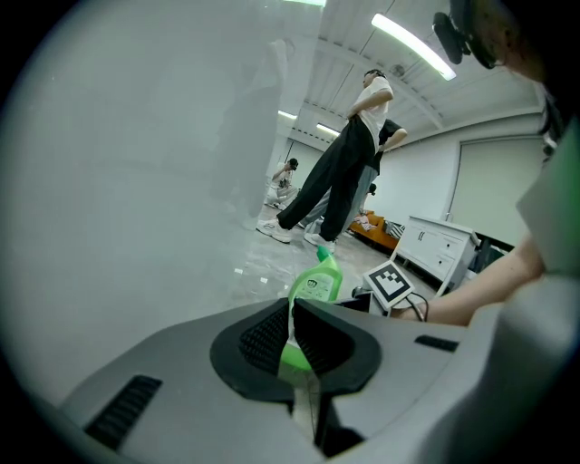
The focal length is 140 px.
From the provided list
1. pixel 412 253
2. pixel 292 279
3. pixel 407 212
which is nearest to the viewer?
pixel 292 279

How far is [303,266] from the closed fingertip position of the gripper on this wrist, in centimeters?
56.3

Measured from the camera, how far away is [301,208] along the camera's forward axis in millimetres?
863

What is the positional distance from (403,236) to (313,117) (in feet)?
12.731

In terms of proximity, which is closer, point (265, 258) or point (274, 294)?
point (274, 294)

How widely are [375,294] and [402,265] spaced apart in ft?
8.259

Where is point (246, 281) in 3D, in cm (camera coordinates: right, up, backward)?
(-13.4, -15.5, -40.9)

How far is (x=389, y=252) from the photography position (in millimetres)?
2446

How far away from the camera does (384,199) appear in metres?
3.120

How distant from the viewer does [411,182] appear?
2337mm

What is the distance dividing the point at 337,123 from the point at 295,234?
3.829m

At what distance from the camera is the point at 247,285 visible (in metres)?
0.393

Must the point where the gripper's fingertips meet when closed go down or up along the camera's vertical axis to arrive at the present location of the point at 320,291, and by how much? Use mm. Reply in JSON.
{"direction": "down", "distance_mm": 52}

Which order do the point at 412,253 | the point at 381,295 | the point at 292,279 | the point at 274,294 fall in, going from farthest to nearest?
the point at 412,253
the point at 292,279
the point at 274,294
the point at 381,295

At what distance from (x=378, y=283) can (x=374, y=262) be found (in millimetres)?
1431

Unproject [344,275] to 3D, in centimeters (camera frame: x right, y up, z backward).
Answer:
(32.1, -24.9, -74.6)

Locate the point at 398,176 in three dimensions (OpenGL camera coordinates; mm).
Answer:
(2745, 1419, -2794)

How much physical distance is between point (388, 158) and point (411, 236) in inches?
117.69

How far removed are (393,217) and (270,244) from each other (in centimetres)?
317.0

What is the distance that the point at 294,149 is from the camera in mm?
4697

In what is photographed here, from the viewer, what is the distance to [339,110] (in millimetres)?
2763

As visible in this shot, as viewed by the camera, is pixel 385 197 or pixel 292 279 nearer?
pixel 292 279

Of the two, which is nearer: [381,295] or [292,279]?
[381,295]

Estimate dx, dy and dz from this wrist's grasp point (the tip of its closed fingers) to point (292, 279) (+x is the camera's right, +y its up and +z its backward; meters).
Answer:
(0.003, -0.131, -0.408)

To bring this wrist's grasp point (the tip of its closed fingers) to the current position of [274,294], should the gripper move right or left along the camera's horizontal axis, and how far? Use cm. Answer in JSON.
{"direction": "left", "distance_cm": 5.5}

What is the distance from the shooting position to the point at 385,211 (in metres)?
2.997

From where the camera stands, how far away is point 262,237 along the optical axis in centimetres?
83.7
